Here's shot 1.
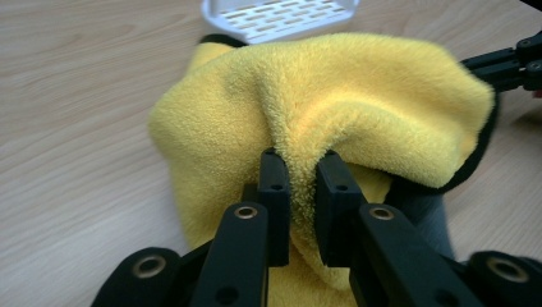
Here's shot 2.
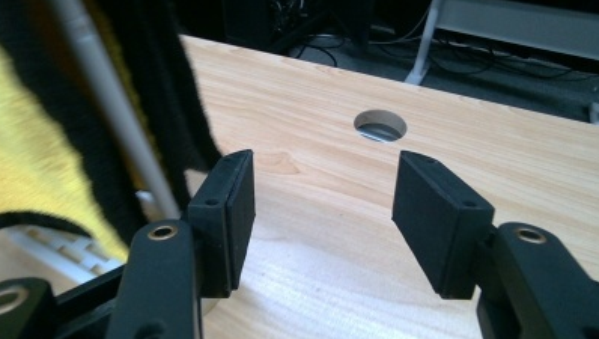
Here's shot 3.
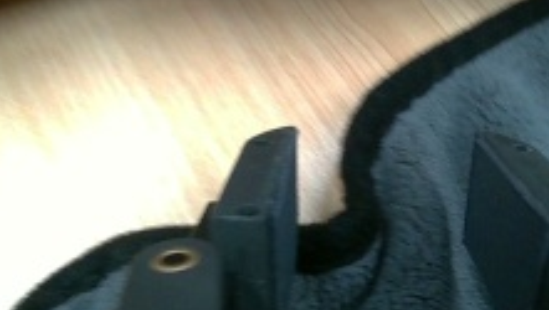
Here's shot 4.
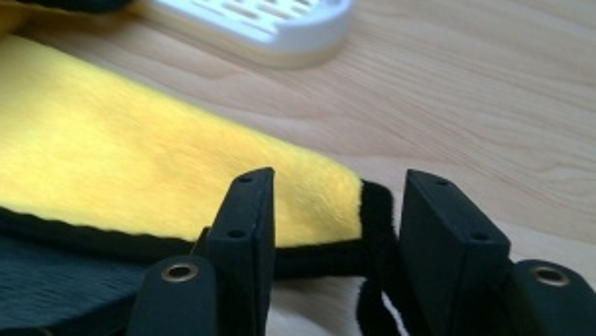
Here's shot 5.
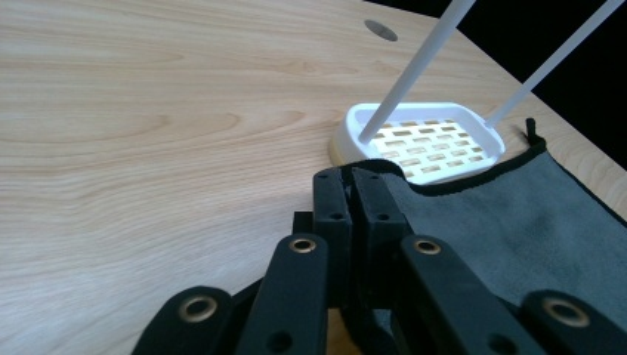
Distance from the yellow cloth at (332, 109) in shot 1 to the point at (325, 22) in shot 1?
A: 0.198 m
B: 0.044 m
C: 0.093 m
A
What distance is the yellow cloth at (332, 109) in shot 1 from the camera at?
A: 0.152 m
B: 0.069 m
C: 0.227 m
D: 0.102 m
D
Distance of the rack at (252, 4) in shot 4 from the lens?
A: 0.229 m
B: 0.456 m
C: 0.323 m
A
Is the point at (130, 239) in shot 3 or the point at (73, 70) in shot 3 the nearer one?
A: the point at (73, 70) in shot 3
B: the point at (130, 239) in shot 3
B
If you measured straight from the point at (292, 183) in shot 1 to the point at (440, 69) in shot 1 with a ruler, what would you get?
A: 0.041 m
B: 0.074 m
B
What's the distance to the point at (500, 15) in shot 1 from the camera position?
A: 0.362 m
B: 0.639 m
A
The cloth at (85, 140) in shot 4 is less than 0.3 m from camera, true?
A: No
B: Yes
B
